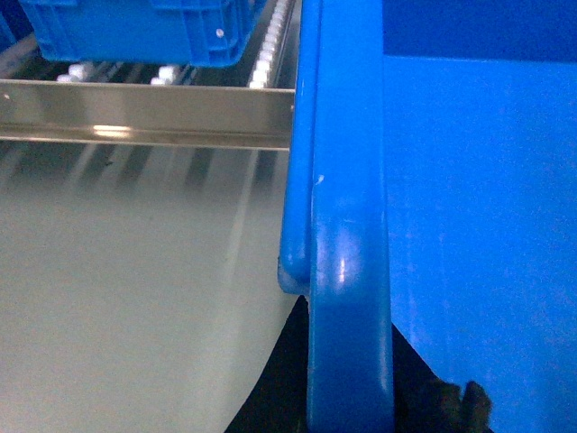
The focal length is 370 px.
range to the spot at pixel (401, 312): 9 inches
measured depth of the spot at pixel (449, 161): 10 inches
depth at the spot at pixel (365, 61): 3 inches
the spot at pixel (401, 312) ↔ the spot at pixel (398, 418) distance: 7 inches
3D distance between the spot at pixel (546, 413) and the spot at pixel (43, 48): 33 inches
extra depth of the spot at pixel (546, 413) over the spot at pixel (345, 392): 5 inches
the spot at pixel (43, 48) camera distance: 25 inches
